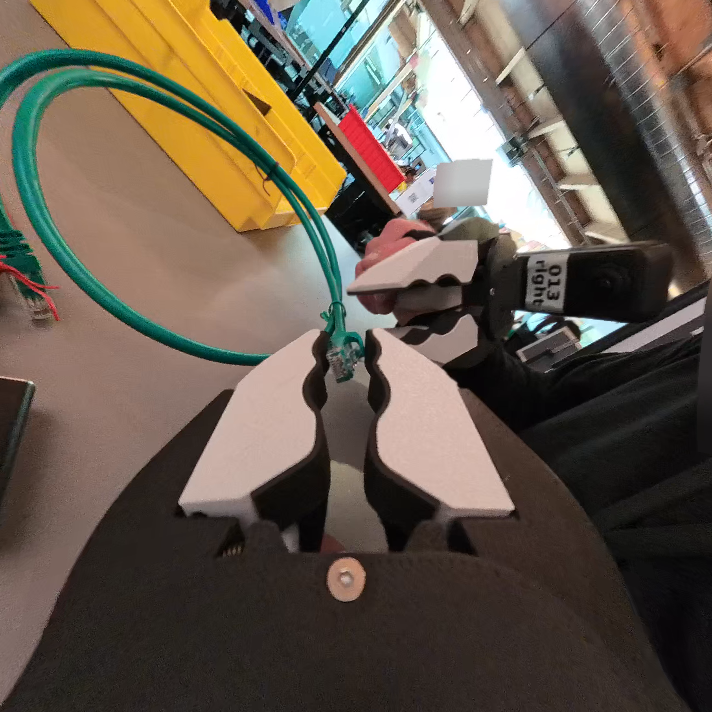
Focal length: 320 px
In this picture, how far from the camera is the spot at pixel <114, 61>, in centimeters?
15.3
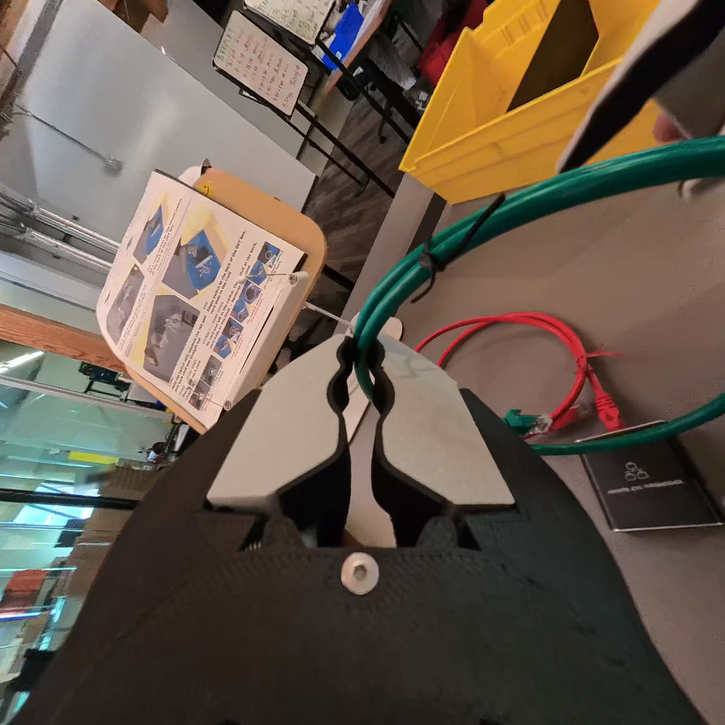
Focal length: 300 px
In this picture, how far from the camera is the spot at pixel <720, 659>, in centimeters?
15.5
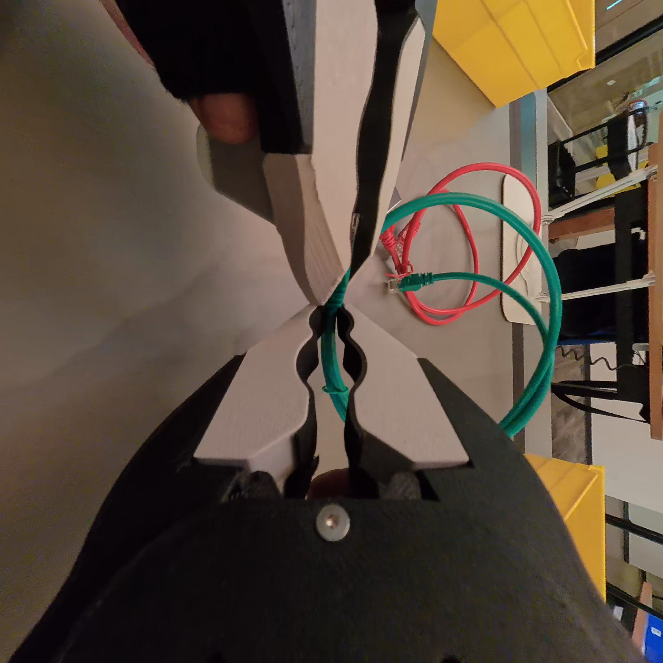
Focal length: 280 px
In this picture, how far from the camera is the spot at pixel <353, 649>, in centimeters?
3.7
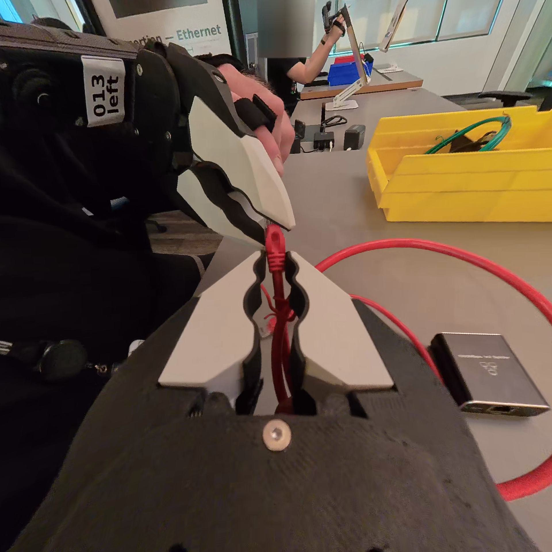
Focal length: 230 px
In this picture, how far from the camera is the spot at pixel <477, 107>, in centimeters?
339.6
